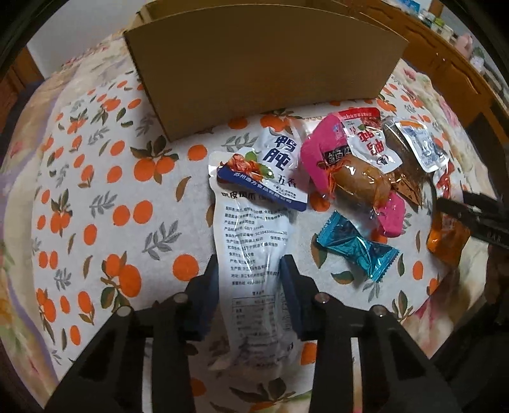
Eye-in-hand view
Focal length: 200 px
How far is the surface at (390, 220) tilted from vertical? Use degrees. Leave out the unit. 71
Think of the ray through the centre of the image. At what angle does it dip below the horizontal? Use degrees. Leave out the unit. 69
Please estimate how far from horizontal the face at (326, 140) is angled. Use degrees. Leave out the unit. 42
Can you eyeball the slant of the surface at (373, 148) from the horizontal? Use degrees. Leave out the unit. 20
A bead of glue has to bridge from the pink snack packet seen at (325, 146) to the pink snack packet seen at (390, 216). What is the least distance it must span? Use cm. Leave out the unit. 4.5
